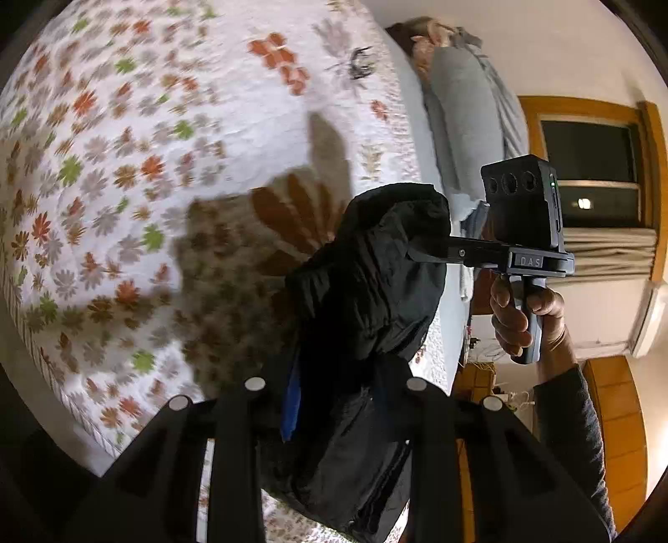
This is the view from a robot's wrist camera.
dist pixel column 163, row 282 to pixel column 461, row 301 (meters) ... 1.530
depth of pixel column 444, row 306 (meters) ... 0.910
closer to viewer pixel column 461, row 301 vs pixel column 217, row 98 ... pixel column 217, row 98
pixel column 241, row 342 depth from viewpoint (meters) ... 0.150
